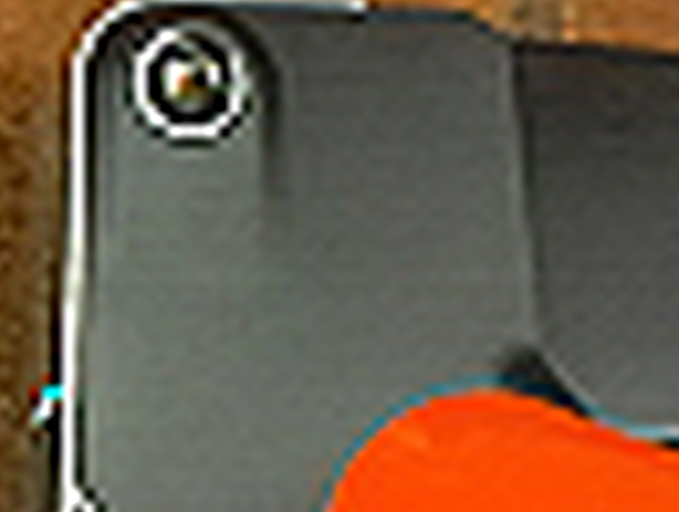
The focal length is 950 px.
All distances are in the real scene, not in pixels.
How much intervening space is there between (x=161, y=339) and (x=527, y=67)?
25.2 cm

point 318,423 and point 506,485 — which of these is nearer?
point 506,485

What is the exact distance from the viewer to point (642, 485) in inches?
5.31

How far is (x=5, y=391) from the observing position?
0.664m

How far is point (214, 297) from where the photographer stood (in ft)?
1.410

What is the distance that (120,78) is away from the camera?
0.450 meters

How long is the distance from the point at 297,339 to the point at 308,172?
82 mm

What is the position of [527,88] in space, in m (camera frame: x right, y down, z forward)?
(0.098, -0.088, 0.526)

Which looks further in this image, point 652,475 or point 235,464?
point 235,464

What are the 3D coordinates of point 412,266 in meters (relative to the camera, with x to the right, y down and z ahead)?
(0.033, 0.005, 0.458)

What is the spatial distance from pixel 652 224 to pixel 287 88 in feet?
0.688

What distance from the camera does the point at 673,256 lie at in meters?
0.526

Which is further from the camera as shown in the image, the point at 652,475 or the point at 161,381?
the point at 161,381

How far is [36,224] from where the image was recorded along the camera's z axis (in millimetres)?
692

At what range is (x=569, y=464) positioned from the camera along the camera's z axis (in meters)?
0.148

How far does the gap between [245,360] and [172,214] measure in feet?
0.251

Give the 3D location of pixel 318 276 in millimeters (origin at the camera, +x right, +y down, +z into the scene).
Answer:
(-11, 10, 444)

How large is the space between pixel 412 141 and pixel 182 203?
0.118 metres

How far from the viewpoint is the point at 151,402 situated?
0.408m

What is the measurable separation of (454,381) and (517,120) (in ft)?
0.474

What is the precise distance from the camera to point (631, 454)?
0.152 m
